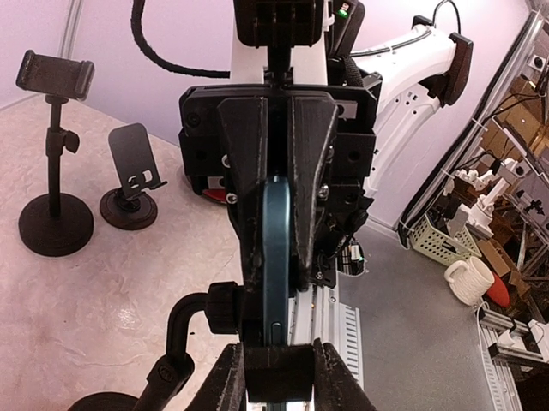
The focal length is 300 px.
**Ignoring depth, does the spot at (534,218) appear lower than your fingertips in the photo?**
No.

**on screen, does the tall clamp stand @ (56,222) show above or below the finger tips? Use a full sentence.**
The tall clamp stand @ (56,222) appears above the finger tips in the picture.

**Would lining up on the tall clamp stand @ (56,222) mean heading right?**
No

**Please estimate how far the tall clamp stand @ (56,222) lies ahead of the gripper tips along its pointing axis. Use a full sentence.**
Counting only the direction the gripper points, the tall clamp stand @ (56,222) is ahead of the jaw tips by 22.6 centimetres.

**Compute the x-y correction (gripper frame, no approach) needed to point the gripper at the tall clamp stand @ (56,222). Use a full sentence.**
The alignment correction needed for the tall clamp stand @ (56,222) in the gripper frame is 29.1 centimetres left and 7.7 centimetres down.

